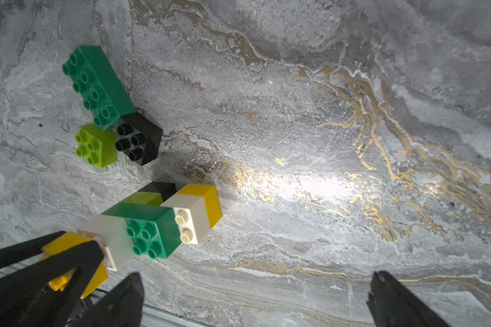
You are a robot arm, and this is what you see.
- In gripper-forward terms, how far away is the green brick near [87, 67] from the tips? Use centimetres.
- Approx. 14.9 centimetres
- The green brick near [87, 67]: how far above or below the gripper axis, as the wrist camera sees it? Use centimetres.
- 5.8 centimetres up
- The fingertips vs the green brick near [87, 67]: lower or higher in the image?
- Lower
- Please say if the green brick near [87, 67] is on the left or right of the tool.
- Left
